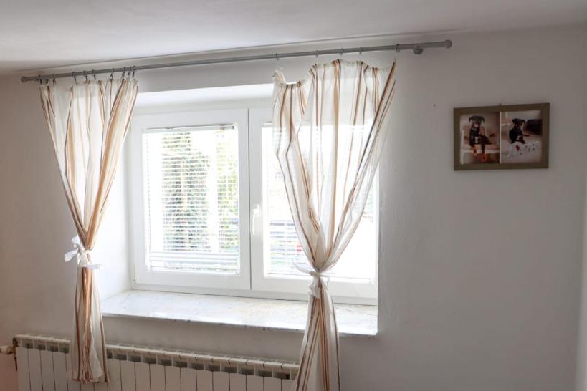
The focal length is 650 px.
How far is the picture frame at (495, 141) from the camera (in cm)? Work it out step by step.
Edge pixels: (453, 136), (549, 136)
Real span ~ 38.4 cm
Apparent span = 549 - 453 = 96 px
Depth = focal length * real span / apparent span = 650 * 38.4 / 96 = 260.0 cm
